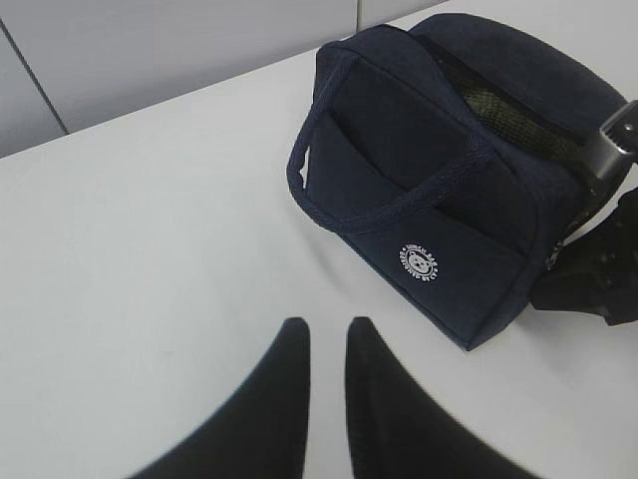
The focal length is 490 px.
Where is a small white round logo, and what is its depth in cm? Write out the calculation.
Pixel: (422, 263)
Opposite edges: (404, 247), (435, 278)
Span in pixels = sqrt((435 - 404)**2 + (278 - 247)**2) = 44 px
Actual span ~ 3.4 cm
Depth = focal length * actual span / span in pixels = 490 * 3.4 / 44 = 37.9 cm
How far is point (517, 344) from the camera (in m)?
0.405
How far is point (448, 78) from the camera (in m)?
0.325
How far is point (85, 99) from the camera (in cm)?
56.5
